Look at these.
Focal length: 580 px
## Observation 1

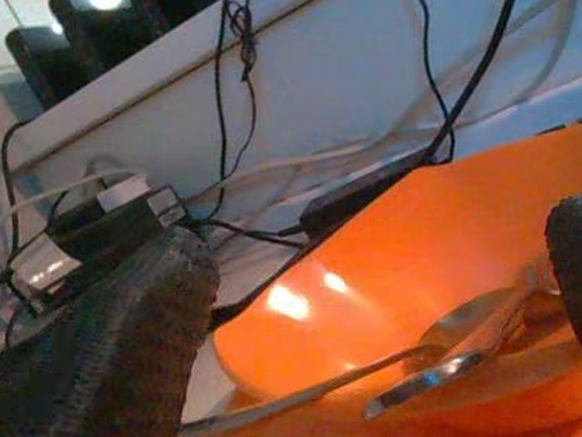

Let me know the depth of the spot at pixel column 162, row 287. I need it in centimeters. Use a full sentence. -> The range from the camera to the spot at pixel column 162, row 287 is 9 cm.
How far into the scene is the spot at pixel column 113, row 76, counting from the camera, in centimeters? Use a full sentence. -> The spot at pixel column 113, row 76 has a depth from the camera of 60 cm.
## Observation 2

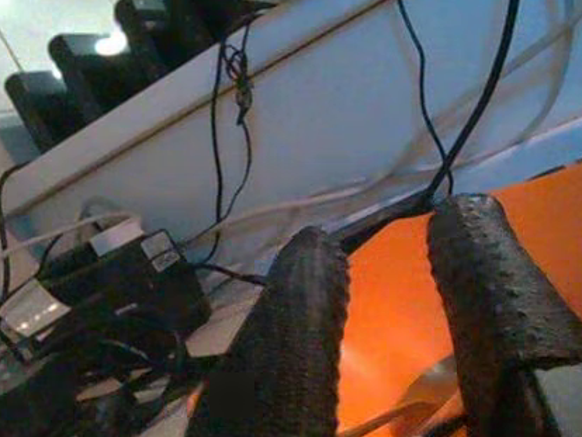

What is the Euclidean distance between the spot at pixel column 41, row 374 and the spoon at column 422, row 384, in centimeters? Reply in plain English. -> Straight-line distance, the spot at pixel column 41, row 374 to the spoon at column 422, row 384: 26 cm.
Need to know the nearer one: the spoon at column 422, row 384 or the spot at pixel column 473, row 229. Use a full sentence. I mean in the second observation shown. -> Of the two, the spoon at column 422, row 384 and the spot at pixel column 473, row 229, the one nearest the camera is the spot at pixel column 473, row 229.
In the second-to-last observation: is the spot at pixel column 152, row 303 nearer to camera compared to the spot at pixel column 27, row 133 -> Yes
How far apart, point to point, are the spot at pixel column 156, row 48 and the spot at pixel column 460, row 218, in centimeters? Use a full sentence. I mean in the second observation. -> The distance separating the spot at pixel column 156, row 48 and the spot at pixel column 460, row 218 is roughly 60 cm.
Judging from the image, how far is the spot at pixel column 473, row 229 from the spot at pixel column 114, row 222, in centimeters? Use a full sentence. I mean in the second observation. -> The distance from the spot at pixel column 473, row 229 to the spot at pixel column 114, row 222 is 62 cm.
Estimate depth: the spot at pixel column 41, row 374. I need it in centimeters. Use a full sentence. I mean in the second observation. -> The camera is separated from the spot at pixel column 41, row 374 by 38 cm.
